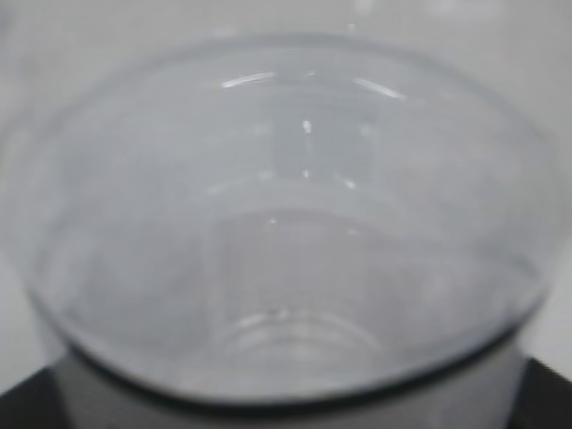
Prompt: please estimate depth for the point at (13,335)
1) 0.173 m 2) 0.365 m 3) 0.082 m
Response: 2)

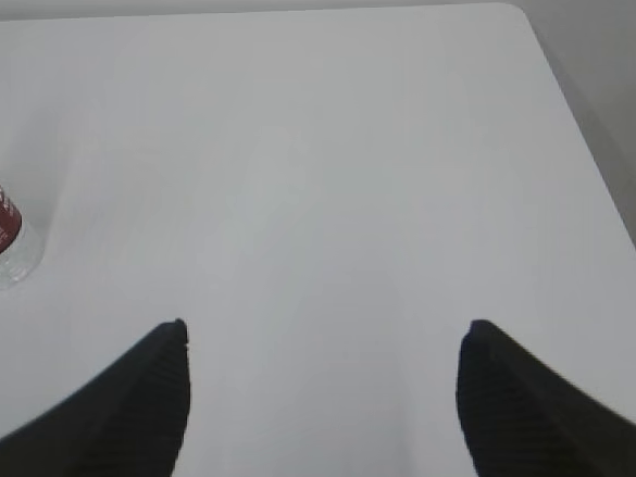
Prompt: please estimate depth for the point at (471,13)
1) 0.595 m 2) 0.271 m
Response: 1)

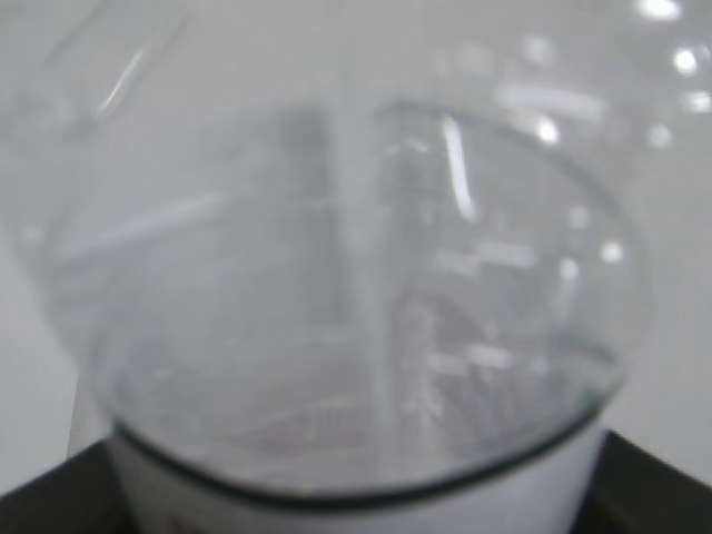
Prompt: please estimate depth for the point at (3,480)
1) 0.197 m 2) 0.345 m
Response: 2)

